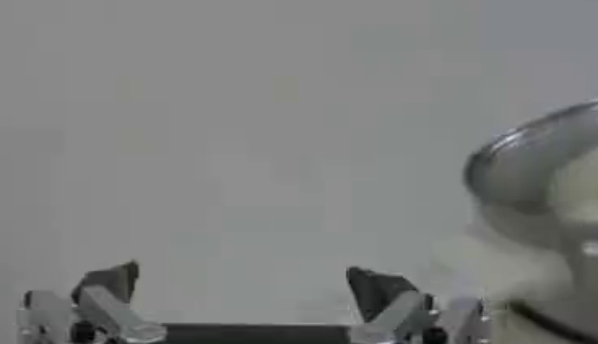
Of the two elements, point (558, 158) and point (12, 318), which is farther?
point (12, 318)

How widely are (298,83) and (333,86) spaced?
1.71 inches

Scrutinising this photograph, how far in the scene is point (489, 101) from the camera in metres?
0.68

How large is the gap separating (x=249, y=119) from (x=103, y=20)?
21.7 cm

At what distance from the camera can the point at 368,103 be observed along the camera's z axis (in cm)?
67.1

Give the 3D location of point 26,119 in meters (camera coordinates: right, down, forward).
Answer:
(-0.347, -0.067, 0.639)

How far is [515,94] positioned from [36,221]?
626 millimetres

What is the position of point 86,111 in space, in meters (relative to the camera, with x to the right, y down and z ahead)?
(-0.268, -0.077, 0.643)

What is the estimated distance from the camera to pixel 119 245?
2.265 ft

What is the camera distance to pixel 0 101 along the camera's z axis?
24.82 inches

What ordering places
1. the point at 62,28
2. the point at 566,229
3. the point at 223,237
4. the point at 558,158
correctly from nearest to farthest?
the point at 566,229 → the point at 558,158 → the point at 62,28 → the point at 223,237

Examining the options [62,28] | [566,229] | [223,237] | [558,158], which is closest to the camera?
[566,229]

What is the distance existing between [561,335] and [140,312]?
53.9cm

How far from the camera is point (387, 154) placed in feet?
2.26

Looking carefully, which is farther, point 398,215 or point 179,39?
point 398,215

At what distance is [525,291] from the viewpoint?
0.31 meters

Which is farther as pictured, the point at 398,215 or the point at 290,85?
the point at 398,215

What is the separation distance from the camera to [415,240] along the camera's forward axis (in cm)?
72.0

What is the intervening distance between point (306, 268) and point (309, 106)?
21.3 centimetres

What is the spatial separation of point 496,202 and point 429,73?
0.35 metres

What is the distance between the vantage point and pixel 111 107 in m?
0.64

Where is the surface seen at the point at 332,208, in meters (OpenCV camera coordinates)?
(0.039, 0.045, 0.700)

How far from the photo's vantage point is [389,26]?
2.134 ft
